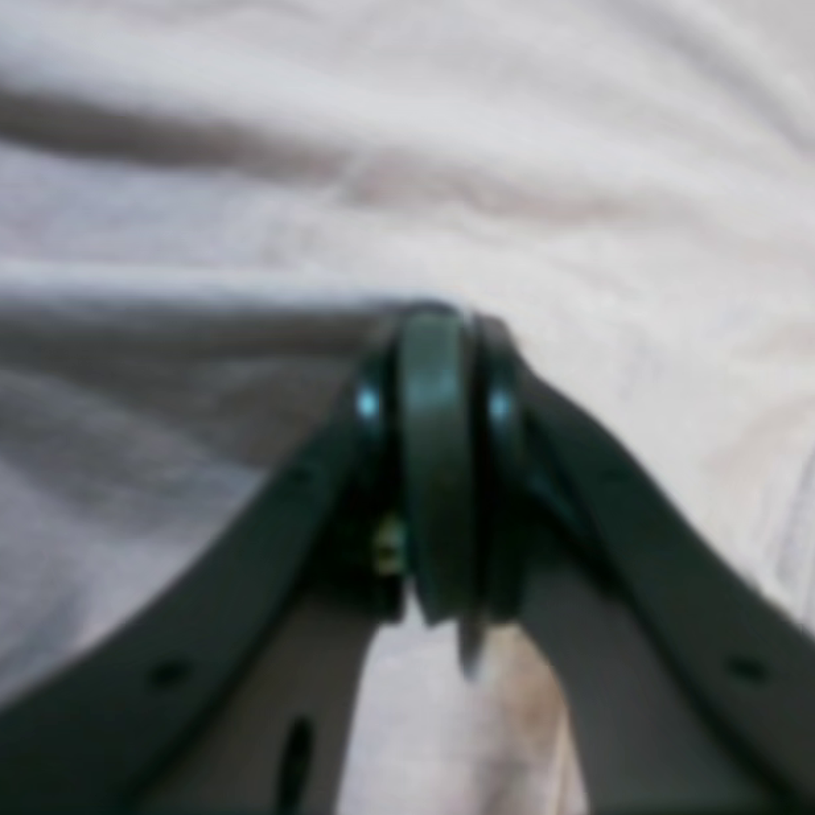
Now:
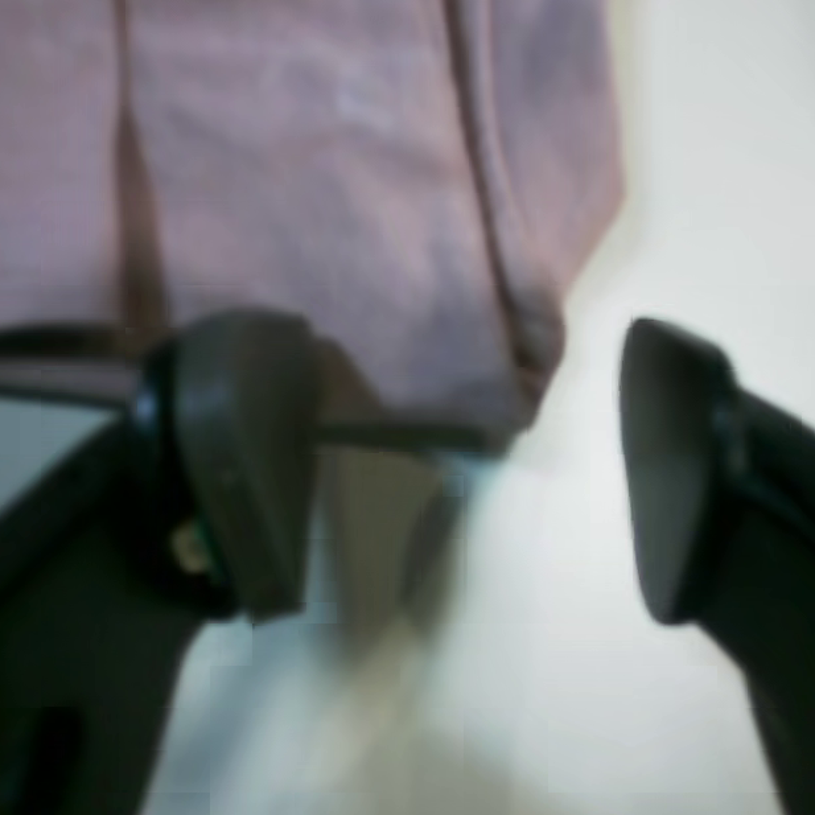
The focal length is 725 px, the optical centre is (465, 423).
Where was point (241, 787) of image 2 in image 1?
out of view
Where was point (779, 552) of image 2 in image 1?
on the gripper
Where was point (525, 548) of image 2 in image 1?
out of view
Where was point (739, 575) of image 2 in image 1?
on the gripper
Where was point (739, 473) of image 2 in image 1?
on the gripper
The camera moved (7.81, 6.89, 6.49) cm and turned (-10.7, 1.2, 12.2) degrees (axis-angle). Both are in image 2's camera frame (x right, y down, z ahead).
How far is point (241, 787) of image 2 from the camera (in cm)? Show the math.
Match in image 1: out of view, so can't triangulate
Estimated depth ≈ 12.8 cm
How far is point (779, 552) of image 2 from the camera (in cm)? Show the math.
Match in image 1: it moves with the camera, so can't triangulate
Estimated depth ≈ 7.4 cm
